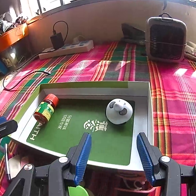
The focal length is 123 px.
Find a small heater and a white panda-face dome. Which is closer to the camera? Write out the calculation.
Small heater: at (165, 39), depth ≈ 27.3 cm
White panda-face dome: at (119, 111), depth ≈ 18.9 cm
Compare the depths: 18.9 < 27.3
Answer: white panda-face dome
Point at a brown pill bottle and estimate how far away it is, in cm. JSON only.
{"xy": [46, 109], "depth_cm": 20.0}
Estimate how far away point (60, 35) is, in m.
0.434
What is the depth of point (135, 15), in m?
0.394
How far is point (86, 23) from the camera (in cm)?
44.6
